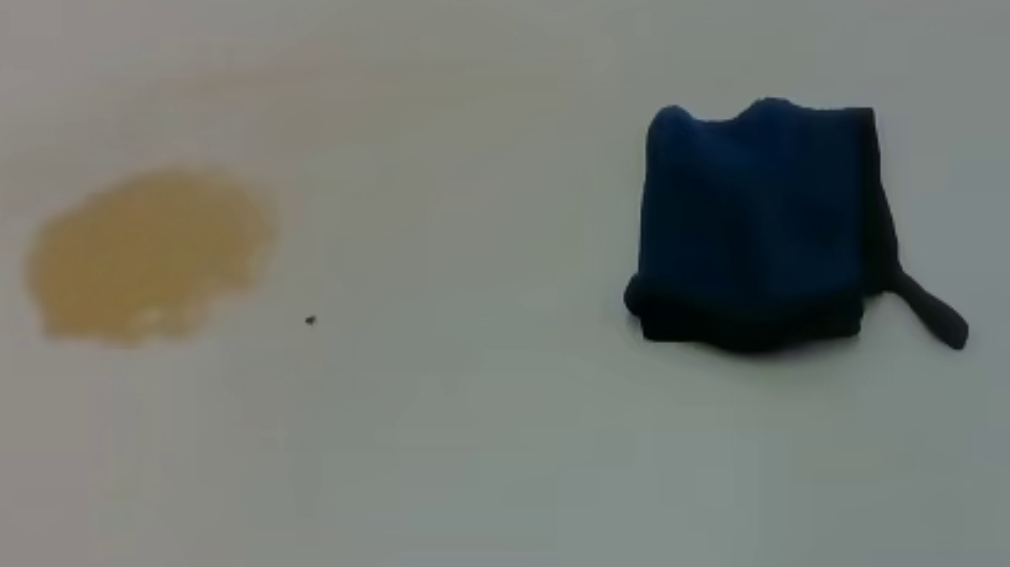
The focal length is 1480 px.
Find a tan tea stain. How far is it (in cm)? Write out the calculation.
Pixel: (130, 270)
Endpoints: (27, 278), (273, 237)
Apparent size = sqrt((273 - 27)^2 + (278 - 237)^2) = 249 px
Actual size ≈ 9.8 cm
Distance = focal length * actual size / apparent size = 1480 * 9.8 / 249 = 58.2 cm
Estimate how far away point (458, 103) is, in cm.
66.2
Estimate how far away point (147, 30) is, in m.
0.688
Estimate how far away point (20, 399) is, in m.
0.576
